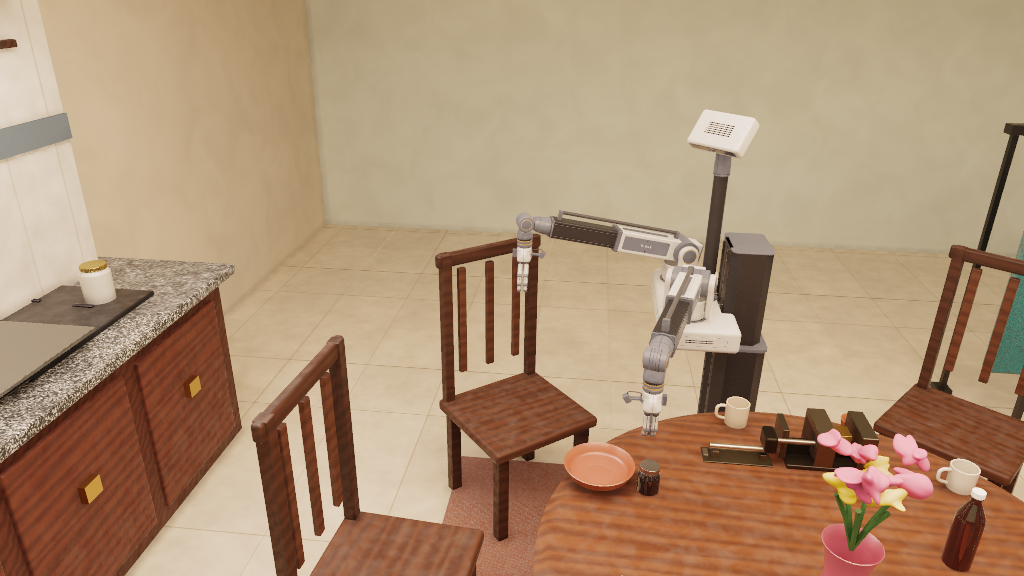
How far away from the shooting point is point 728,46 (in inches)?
233.30

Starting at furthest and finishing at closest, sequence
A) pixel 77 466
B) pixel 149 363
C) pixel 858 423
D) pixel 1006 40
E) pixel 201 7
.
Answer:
pixel 1006 40 → pixel 201 7 → pixel 149 363 → pixel 77 466 → pixel 858 423

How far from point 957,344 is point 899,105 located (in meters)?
3.476

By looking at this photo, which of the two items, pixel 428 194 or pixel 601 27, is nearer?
pixel 601 27

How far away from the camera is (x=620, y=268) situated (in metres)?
5.993

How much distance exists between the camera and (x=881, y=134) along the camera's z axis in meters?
6.062

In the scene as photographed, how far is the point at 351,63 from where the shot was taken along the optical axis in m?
6.330

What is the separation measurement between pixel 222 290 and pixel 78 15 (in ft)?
6.715

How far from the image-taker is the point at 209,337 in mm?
3402

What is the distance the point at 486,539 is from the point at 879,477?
1983 mm

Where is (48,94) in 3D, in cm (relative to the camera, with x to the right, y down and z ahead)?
(-196.0, -81.8, 304.4)

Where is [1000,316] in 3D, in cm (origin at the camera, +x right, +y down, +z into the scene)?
(207.8, 12.1, 306.3)

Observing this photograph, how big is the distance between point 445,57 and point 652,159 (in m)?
2.012

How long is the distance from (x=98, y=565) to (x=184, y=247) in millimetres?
2311

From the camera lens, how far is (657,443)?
7.936 feet

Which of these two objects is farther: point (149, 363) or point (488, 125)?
point (488, 125)

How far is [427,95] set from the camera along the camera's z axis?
6365 millimetres

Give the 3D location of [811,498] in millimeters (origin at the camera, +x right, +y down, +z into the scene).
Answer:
(904, 635, 2172)

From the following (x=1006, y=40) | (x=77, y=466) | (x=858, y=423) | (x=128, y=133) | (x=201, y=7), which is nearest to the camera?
(x=858, y=423)

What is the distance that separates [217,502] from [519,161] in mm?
4100

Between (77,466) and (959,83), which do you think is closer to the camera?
(77,466)

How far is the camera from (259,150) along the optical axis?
5486 millimetres

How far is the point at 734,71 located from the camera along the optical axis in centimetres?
599.7
